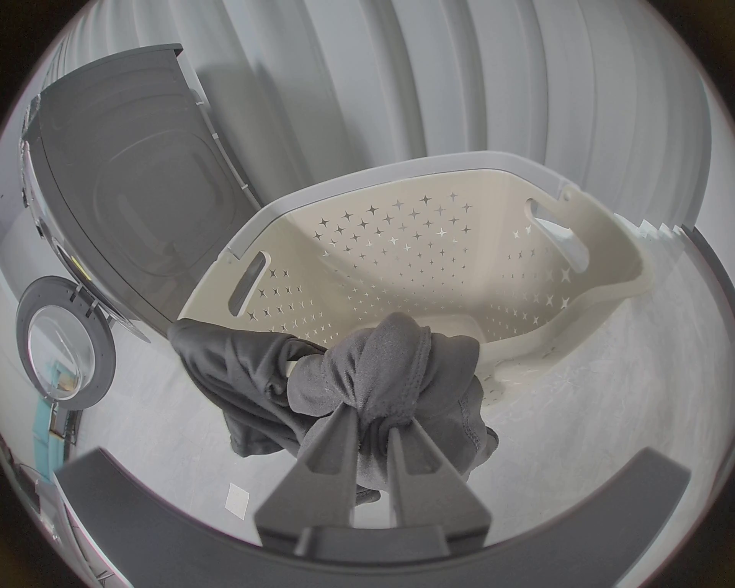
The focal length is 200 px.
I'd like the distance from the camera to the spot at pixel <536, 242>.
Options: 26.6 cm | 18.9 cm
18.9 cm
Would the spot at pixel <457, 269> be more than 17 cm from the camera in this shot?
Options: Yes | No
Yes
I want to know how far the spot at pixel <318, 257> is from the camera.
Options: 52.4 cm | 35.9 cm
35.9 cm
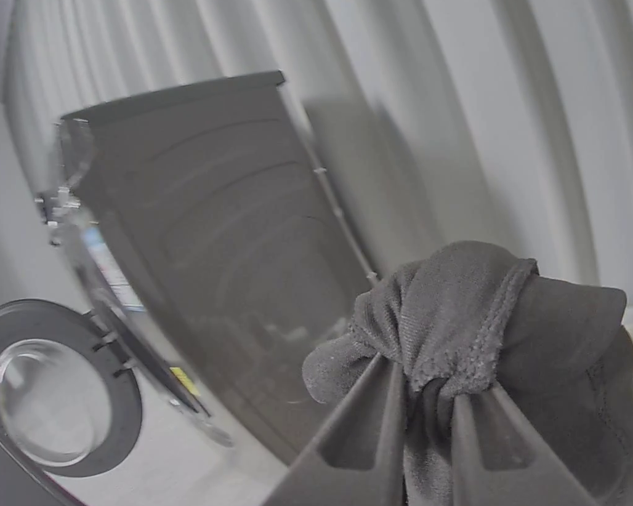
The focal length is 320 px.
I'd like the distance from the camera to the spot at pixel <236, 10>.
Options: 73.1 cm | 118.6 cm
73.1 cm
Would the spot at pixel <249, 333> be more than 30 cm from the camera in this shot?
Options: No | Yes
Yes
I want to know how far the spot at pixel <319, 333> is from the camera.
Options: 58.4 cm | 21.3 cm | 35.2 cm
58.4 cm
